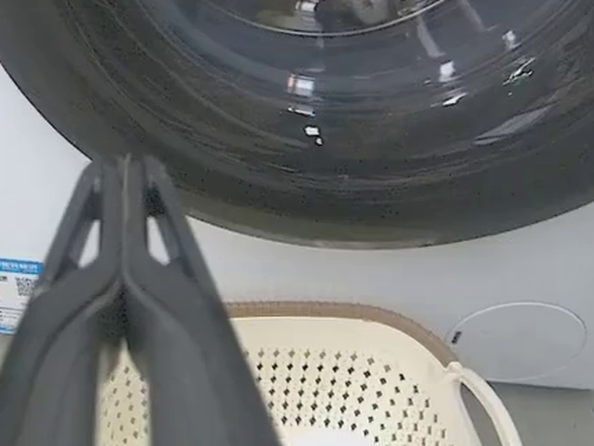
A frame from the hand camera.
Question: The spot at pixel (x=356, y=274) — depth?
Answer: Depth: 60.0 centimeters.

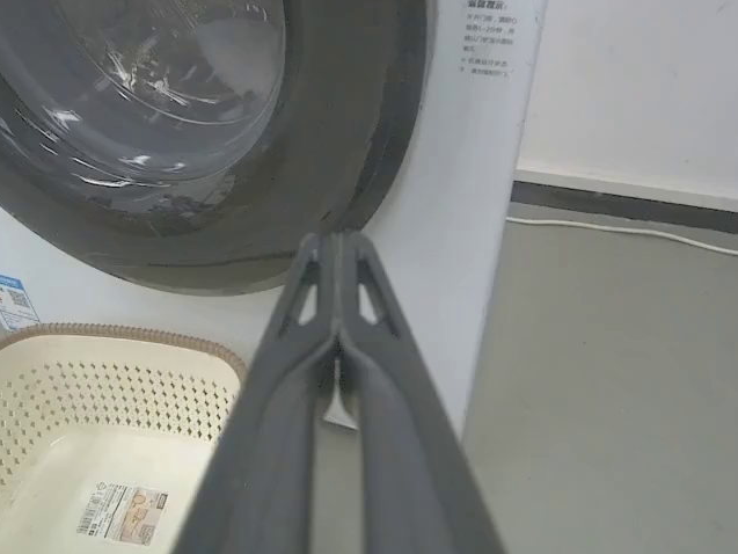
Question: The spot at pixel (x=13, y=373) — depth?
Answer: Depth: 58.7 centimeters.

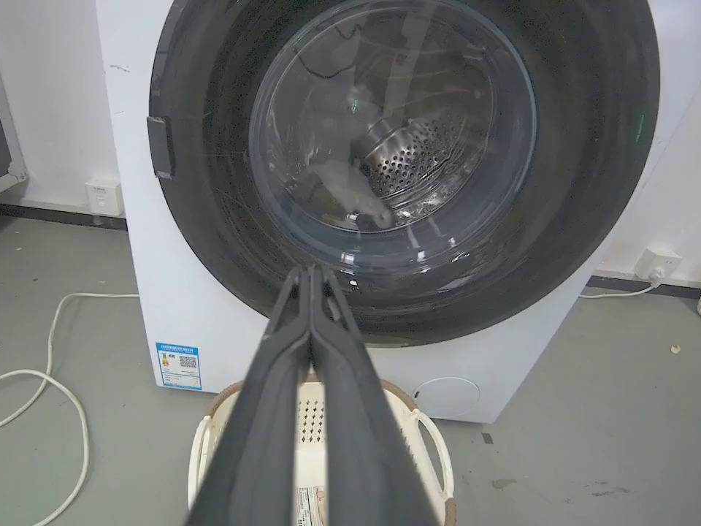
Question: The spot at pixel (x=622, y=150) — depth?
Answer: Depth: 35.3 centimeters.

